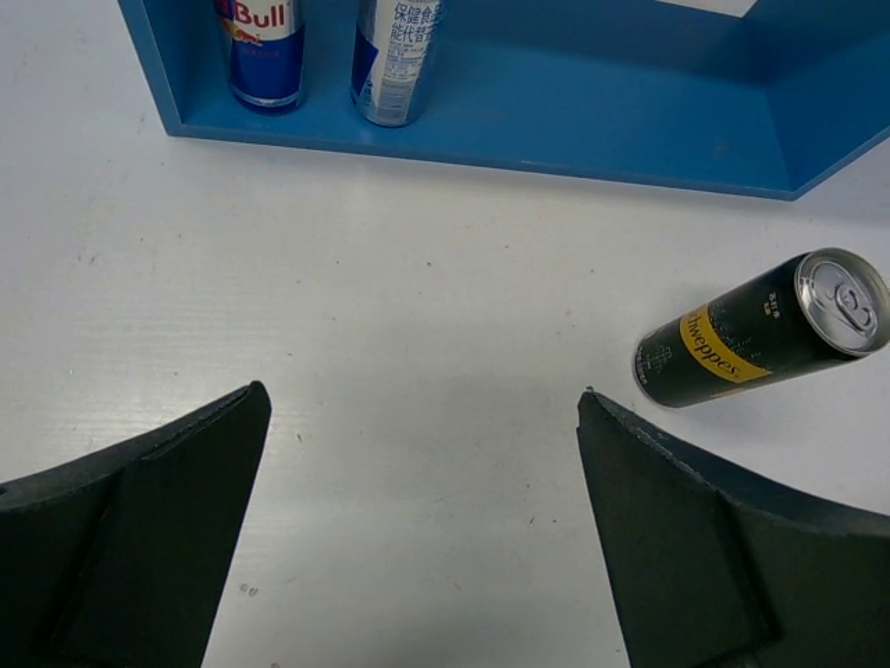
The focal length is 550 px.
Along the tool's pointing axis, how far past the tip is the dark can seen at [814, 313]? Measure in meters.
Around 0.086m
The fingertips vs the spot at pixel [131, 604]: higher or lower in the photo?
Higher
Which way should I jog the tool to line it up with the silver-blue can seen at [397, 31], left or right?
Left
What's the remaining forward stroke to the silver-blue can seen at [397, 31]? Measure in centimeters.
Around 24.9cm
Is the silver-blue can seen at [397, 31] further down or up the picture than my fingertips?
Up
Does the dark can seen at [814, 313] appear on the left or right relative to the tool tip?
Right
